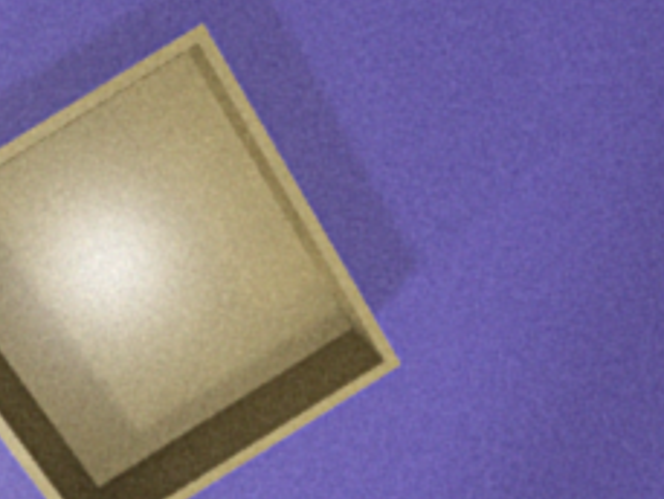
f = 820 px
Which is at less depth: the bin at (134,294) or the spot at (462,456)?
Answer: the bin at (134,294)
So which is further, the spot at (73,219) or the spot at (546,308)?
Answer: the spot at (546,308)
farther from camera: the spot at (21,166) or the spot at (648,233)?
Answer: the spot at (648,233)
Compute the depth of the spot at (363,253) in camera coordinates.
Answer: about 36.0 centimetres
